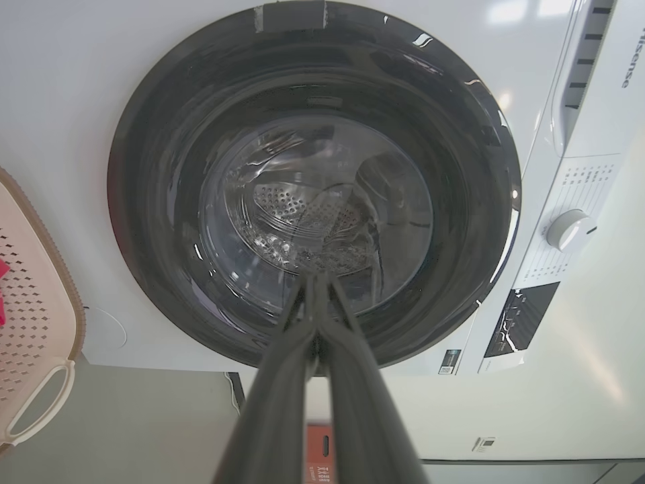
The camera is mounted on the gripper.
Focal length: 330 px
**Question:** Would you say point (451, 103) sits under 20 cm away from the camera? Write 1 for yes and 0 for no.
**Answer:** 0

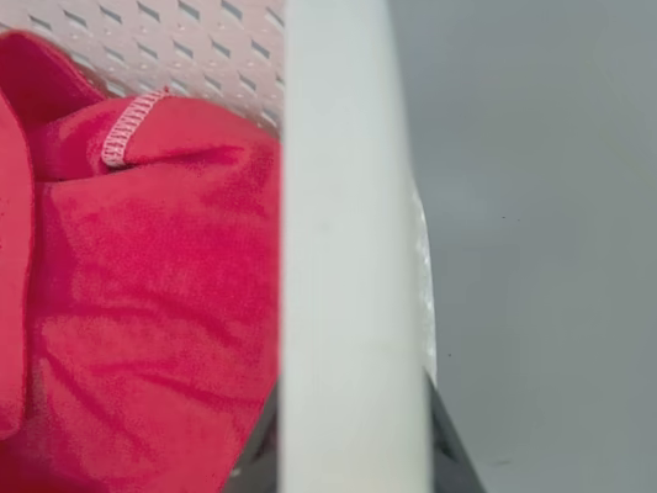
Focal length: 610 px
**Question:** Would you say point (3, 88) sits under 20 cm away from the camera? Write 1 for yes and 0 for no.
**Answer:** 1

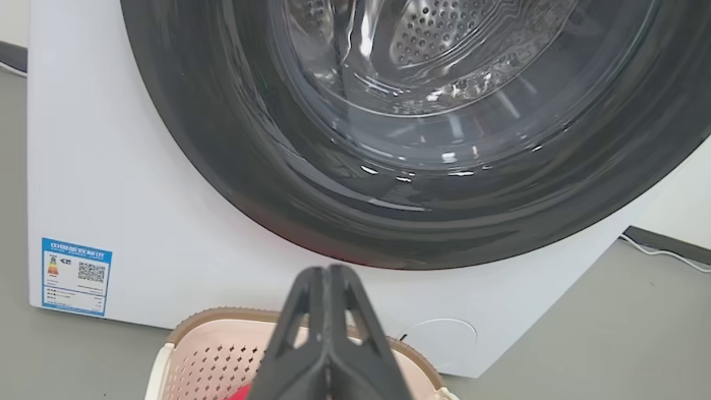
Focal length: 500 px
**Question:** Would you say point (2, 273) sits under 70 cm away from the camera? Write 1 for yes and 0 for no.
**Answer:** 1

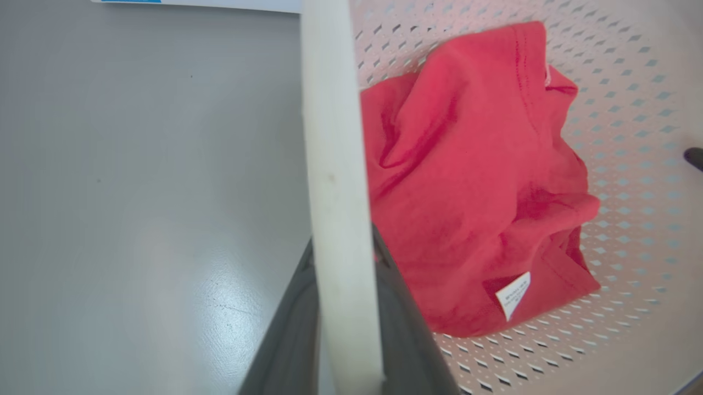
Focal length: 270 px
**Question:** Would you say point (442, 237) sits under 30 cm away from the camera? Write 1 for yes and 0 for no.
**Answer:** 1

